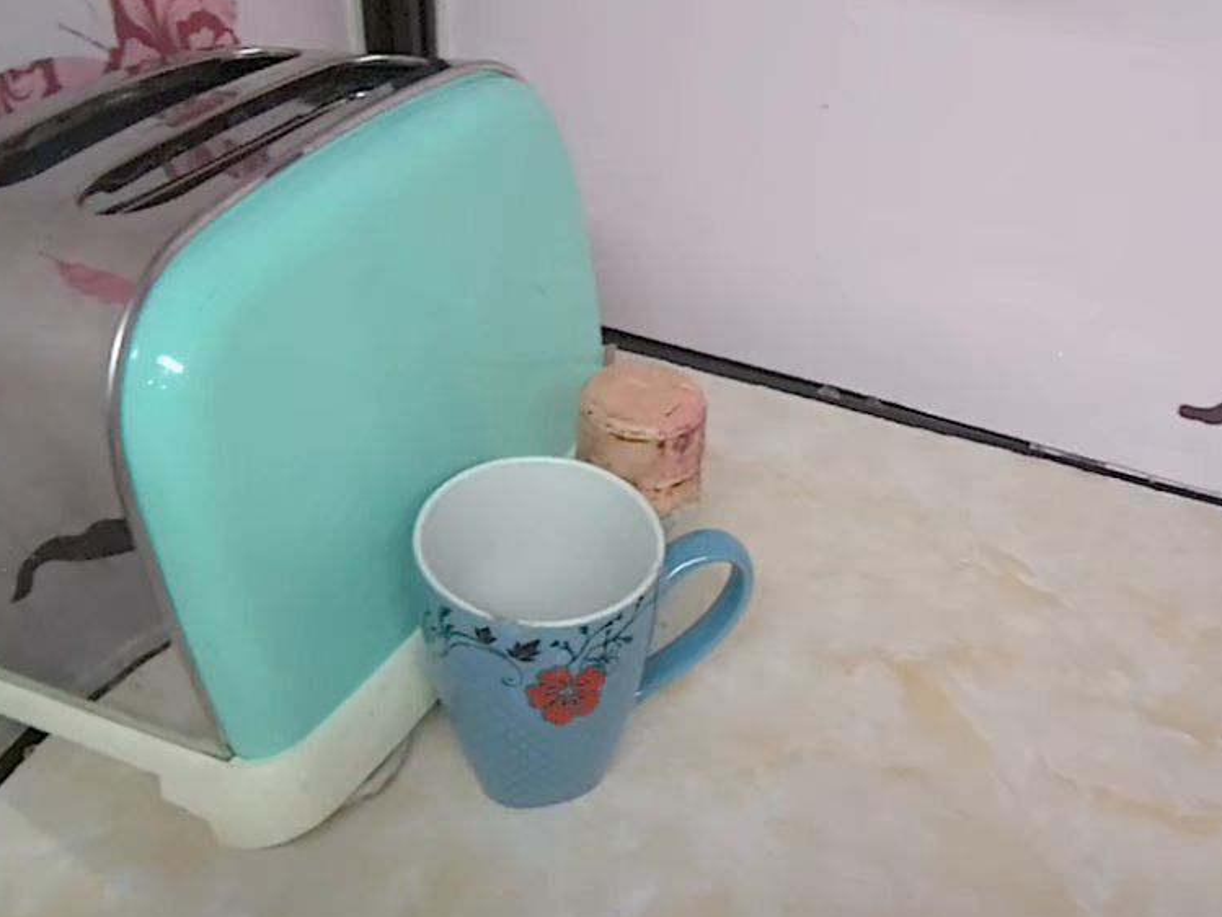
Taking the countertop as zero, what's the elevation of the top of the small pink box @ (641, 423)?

0.116 metres.

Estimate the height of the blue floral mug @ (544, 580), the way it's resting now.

0.105 metres.

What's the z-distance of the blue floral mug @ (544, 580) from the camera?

0.404 metres.

